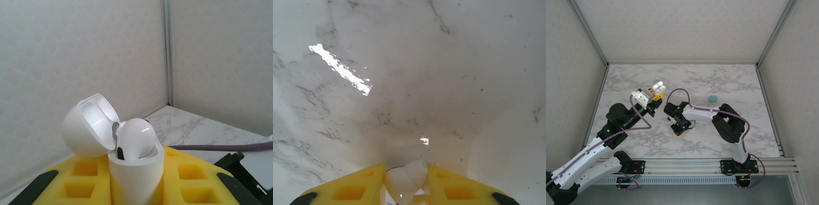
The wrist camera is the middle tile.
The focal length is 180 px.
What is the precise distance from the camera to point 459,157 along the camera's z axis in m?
0.087

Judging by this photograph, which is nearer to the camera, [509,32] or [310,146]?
[509,32]

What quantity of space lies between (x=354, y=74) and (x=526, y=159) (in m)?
0.085

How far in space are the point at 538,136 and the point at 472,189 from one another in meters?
0.037

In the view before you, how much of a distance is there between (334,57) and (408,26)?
0.104ft

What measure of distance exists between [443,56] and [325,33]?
4.5 centimetres

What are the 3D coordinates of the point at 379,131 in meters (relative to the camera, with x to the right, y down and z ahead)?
(-0.014, 0.013, 0.085)

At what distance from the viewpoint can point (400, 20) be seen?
0.211ft

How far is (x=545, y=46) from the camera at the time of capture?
0.209 feet

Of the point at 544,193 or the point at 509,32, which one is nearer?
the point at 509,32

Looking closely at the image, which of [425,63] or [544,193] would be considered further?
[544,193]

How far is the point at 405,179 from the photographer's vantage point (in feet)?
0.273

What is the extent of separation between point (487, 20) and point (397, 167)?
0.075 meters

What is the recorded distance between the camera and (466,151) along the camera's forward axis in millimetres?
85

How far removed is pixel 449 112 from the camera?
0.078 meters

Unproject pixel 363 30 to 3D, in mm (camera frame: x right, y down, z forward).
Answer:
(-17, -26, 67)

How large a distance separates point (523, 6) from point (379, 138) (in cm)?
7.4

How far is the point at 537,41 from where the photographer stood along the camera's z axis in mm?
63

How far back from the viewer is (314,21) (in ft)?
0.220

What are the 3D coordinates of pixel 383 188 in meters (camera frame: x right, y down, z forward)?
(-0.011, 0.039, 0.082)

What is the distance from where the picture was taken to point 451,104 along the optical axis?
0.076 metres
